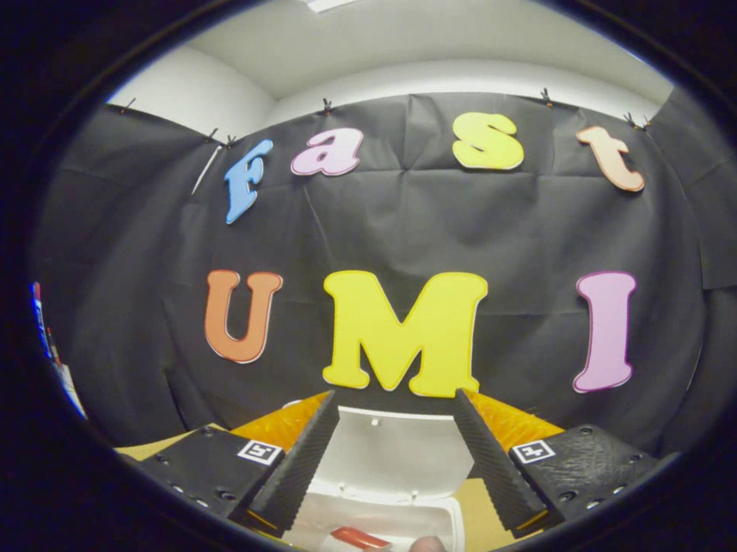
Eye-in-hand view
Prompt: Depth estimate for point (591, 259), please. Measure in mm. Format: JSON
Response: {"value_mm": 361}

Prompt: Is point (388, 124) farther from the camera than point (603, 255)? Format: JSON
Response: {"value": true}

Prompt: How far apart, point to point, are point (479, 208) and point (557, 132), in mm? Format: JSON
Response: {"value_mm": 420}

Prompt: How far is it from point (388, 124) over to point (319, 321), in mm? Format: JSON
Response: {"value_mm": 667}

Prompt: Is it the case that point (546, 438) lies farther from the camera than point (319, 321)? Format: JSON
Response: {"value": false}

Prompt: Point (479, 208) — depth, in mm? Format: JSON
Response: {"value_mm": 488}

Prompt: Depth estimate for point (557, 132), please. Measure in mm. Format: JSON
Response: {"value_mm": 416}

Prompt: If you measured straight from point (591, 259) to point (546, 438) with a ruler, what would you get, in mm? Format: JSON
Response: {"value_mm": 523}

